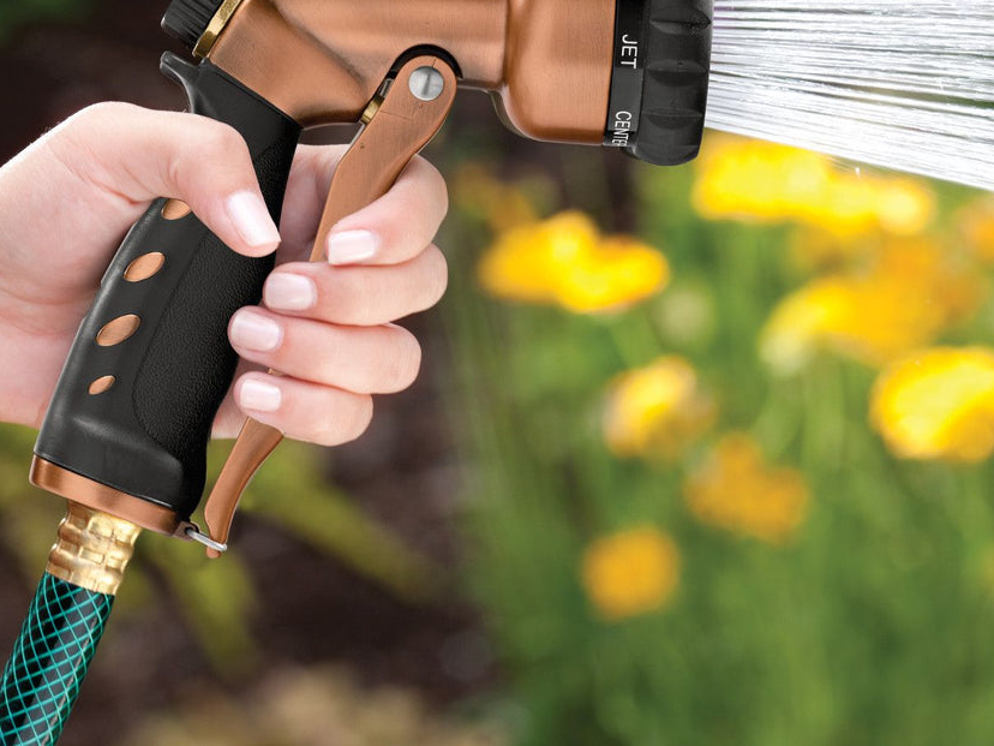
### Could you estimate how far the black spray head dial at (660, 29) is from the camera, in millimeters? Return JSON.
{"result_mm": 483}

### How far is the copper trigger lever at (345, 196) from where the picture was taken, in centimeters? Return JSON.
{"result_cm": 51.6}

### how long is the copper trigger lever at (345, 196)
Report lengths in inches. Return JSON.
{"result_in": 4.9}

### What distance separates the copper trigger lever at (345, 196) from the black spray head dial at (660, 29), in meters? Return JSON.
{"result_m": 0.085}

